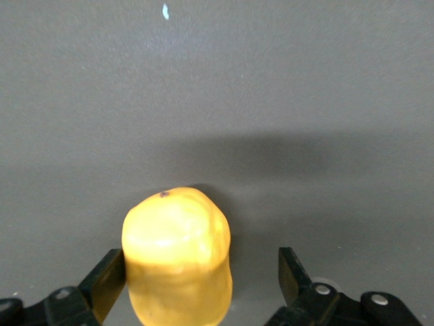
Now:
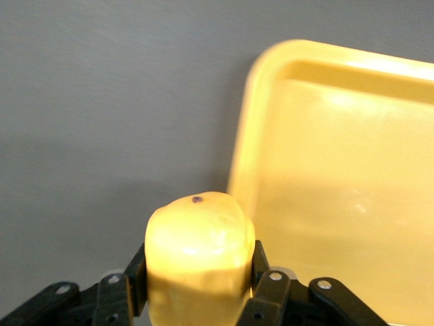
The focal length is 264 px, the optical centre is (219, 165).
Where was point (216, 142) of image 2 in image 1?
out of view
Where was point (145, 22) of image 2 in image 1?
out of view
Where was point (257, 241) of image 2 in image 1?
moved
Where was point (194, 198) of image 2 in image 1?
moved
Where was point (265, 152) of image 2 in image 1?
out of view
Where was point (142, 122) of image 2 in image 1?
out of view
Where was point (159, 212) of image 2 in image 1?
moved
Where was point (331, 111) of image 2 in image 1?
out of view
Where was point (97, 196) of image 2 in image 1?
[391, 179]
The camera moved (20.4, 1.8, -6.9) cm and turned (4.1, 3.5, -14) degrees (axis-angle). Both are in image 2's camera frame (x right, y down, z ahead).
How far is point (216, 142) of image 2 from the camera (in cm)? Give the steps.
Same point in image 1: out of view, so can't triangulate
Depth by eye ≈ 23.1 cm
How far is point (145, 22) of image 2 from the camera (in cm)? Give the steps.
Same point in image 1: out of view, so can't triangulate
Depth by eye ≈ 21.1 cm
